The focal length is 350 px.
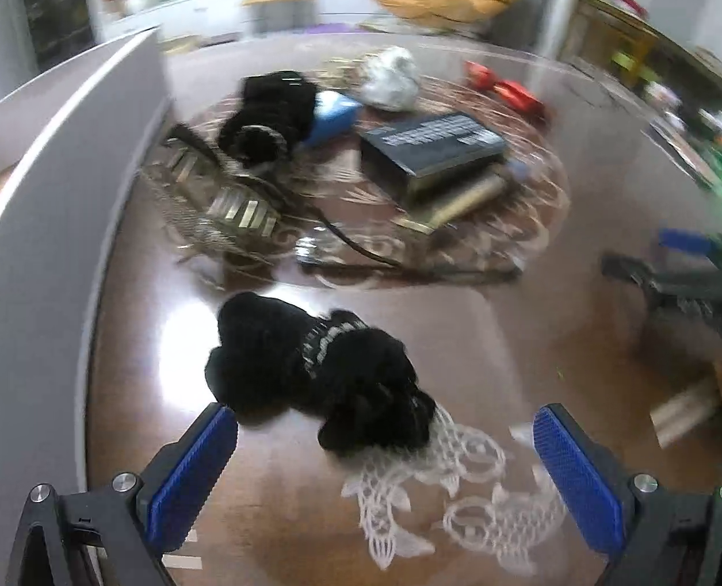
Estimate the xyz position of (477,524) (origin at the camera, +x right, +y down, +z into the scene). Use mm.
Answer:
(47, 96, 118)

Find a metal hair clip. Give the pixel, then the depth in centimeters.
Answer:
[231,200], 17.6 centimeters

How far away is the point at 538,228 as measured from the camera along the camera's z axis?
21.5cm

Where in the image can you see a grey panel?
[18,229]

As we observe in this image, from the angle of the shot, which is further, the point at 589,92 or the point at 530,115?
the point at 589,92

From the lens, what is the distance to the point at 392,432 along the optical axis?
133 millimetres

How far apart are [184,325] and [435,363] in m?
0.127

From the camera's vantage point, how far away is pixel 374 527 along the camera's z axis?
0.119m

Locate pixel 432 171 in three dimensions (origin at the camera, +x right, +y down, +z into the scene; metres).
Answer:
(0.041, -0.071, 0.196)

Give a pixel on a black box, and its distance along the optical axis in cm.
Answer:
[432,151], 20.6 cm

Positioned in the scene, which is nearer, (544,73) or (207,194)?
(207,194)

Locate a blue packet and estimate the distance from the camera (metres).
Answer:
(335,117), 0.242 metres

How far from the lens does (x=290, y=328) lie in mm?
144

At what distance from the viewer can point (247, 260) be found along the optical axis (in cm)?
19.0

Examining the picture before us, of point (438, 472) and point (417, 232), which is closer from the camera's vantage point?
point (438, 472)

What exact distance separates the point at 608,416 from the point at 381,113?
0.292 meters

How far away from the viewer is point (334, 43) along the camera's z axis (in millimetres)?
421

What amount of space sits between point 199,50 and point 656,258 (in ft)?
2.182

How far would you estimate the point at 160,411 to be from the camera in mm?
141

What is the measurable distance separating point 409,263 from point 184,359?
12.8 centimetres

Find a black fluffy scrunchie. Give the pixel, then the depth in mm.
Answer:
[317,367], 133 mm

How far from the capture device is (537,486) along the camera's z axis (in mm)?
126
